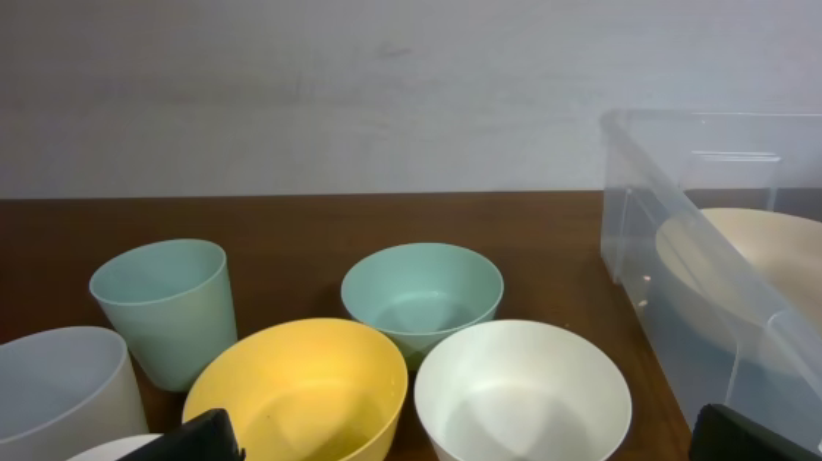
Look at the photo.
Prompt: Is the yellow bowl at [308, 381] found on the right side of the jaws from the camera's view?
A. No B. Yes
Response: A

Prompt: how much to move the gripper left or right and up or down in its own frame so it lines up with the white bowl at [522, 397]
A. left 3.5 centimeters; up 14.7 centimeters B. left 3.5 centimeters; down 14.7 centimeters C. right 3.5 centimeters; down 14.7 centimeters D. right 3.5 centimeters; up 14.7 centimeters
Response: C

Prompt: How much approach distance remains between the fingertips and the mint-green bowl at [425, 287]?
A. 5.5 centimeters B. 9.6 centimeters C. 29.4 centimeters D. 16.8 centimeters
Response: C

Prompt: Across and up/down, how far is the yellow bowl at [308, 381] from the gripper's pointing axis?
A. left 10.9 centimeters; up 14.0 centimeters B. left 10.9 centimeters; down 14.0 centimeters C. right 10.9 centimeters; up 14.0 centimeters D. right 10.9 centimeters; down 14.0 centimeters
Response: B

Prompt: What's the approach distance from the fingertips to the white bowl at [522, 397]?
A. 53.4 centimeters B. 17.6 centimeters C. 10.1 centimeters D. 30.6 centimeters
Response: B

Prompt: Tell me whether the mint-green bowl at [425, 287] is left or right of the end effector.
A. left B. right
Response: A

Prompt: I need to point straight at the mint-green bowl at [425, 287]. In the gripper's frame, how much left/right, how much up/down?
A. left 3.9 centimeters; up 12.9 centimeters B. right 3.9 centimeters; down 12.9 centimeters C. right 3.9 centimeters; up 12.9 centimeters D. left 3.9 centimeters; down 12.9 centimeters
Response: D

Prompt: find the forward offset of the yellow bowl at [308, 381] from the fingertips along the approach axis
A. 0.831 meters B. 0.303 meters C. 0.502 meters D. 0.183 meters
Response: D

